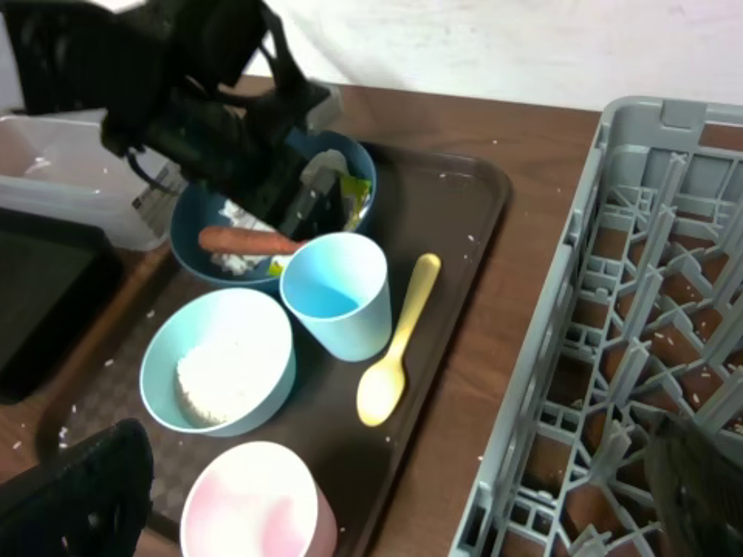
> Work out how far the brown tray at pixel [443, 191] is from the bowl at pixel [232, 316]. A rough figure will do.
It comes to 0.24m.
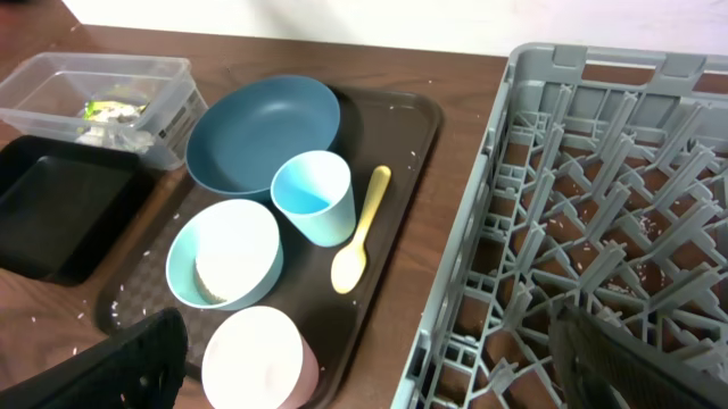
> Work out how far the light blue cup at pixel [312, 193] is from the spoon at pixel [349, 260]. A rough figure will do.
It comes to 0.08m.
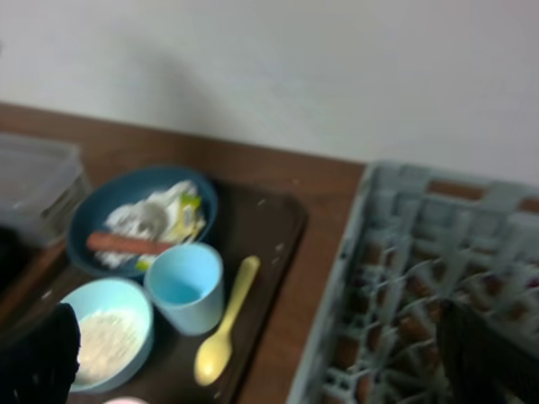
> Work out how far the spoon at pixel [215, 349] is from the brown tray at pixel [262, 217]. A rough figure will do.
It comes to 0.20m.
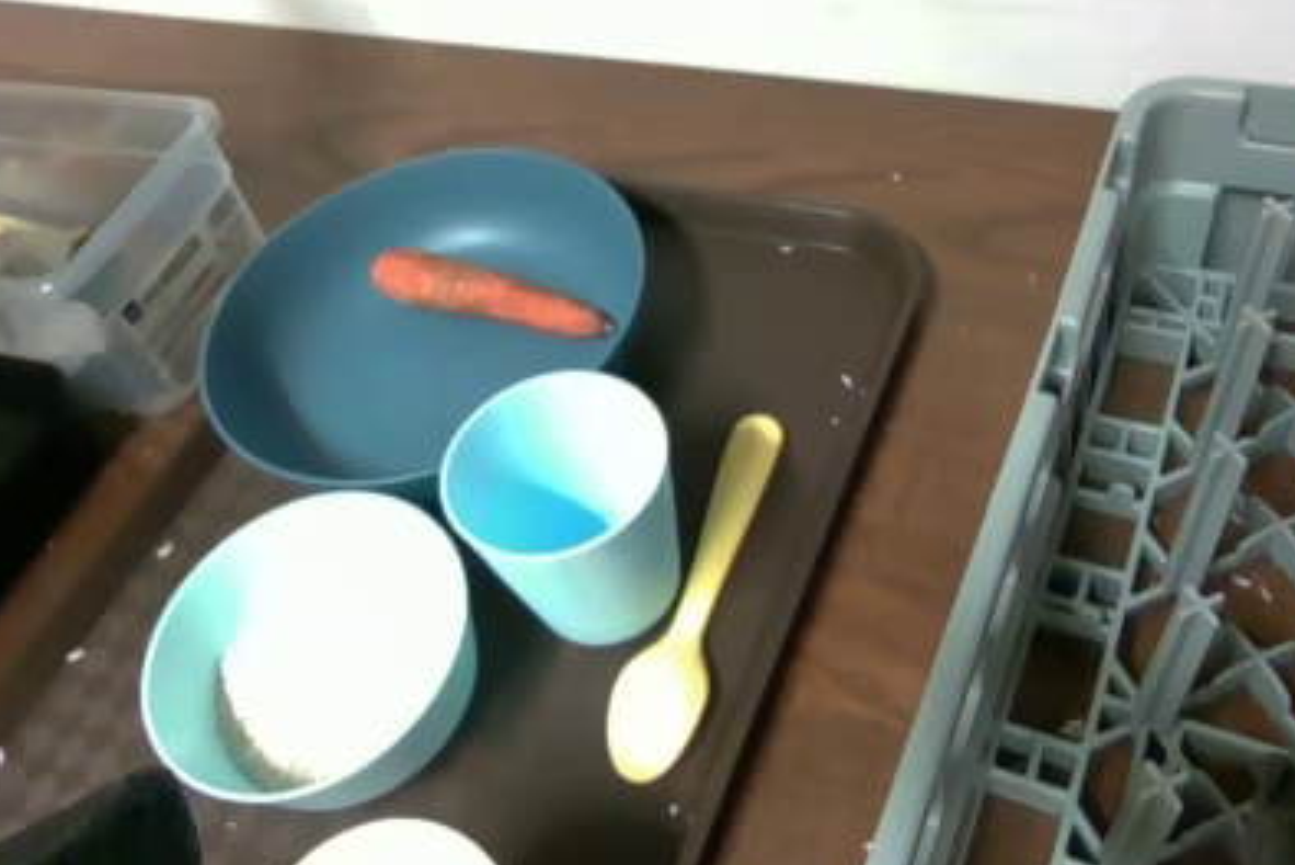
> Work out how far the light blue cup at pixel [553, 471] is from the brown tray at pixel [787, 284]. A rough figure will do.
It comes to 0.17m.
